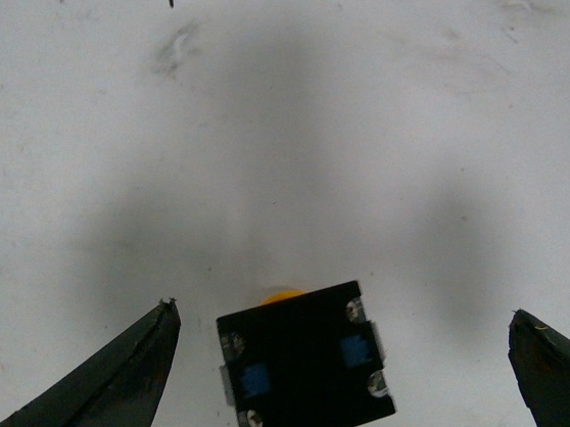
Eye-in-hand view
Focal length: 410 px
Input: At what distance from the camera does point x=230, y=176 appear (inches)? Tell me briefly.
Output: From the lens, point x=230, y=176 is about 7.0in away.
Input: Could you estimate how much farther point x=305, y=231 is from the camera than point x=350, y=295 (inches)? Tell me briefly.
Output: Subtracting the depth of point x=350, y=295 from that of point x=305, y=231 gives 2.9in.
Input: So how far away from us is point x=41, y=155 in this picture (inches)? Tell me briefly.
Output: Relative to the camera, point x=41, y=155 sits at a depth of 7.0in.
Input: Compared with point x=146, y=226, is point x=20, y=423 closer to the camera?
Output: Yep
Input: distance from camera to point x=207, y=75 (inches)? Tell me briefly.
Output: Point x=207, y=75 lies at roughly 7.4in from the camera.
